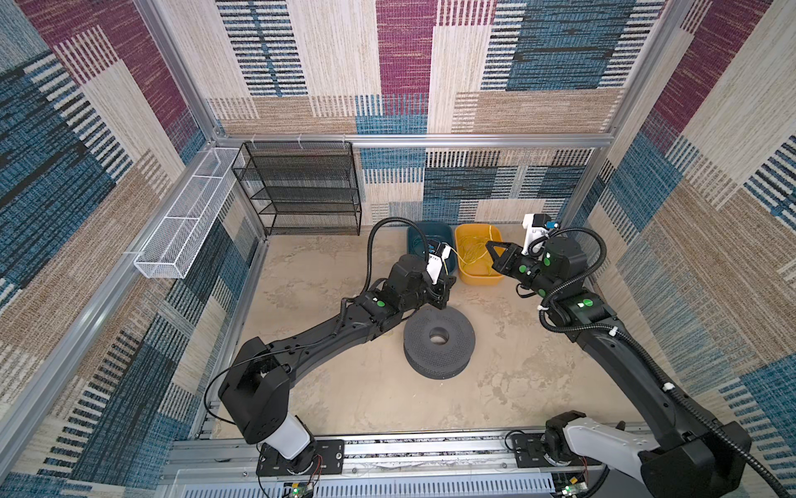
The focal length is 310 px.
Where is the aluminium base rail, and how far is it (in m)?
(453, 464), 0.733 m
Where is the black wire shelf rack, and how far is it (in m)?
(292, 187), 1.122 m
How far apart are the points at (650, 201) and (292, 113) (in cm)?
102.4
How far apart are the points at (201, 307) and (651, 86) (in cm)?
137.6
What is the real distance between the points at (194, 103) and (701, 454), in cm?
122.7
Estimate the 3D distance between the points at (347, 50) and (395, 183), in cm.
44.0
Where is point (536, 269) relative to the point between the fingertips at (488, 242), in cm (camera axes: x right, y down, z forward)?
6.4, 5.8, -11.6
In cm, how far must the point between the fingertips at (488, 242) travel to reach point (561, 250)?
21.3
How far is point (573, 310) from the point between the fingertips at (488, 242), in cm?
26.3
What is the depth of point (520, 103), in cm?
91.6
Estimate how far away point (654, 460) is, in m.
0.429
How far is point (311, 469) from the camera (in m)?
0.719
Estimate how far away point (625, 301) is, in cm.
94.6
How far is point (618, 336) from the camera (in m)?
0.490
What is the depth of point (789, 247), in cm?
54.0
